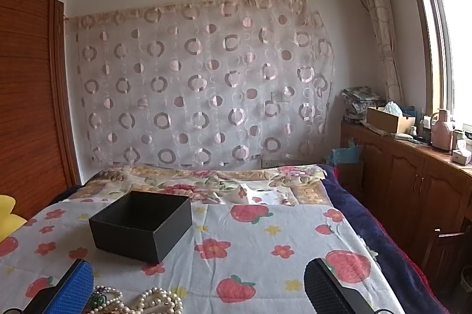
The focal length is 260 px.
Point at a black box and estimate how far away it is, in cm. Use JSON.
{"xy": [128, 216], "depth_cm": 48.6}
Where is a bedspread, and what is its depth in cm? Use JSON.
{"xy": [236, 267], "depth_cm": 35.3}
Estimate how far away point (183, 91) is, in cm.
208.3
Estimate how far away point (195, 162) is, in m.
2.304
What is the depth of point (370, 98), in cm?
173.2
